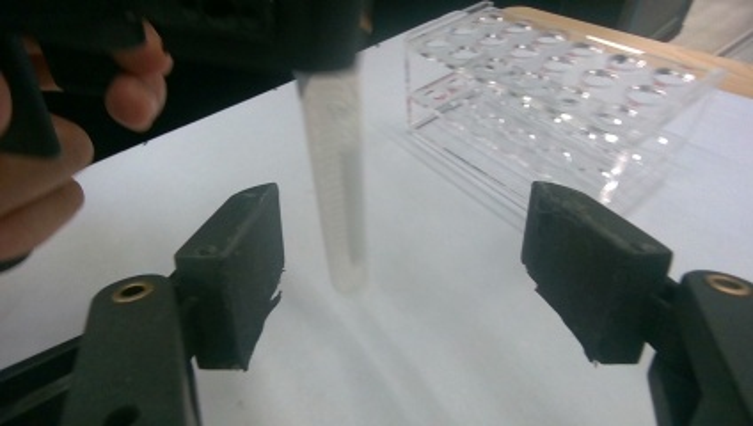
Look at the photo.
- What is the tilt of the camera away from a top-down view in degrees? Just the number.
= 43
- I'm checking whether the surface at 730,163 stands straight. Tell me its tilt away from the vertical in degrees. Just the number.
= 90
